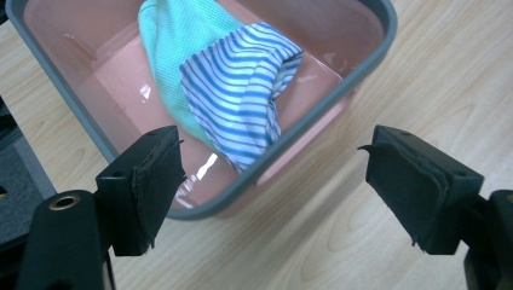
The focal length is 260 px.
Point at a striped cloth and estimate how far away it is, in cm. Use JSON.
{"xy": [237, 75], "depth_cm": 21.3}
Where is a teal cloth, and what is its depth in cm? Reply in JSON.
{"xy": [182, 24], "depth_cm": 23.5}
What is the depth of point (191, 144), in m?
0.243
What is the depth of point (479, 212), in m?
0.066
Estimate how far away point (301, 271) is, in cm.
19.5
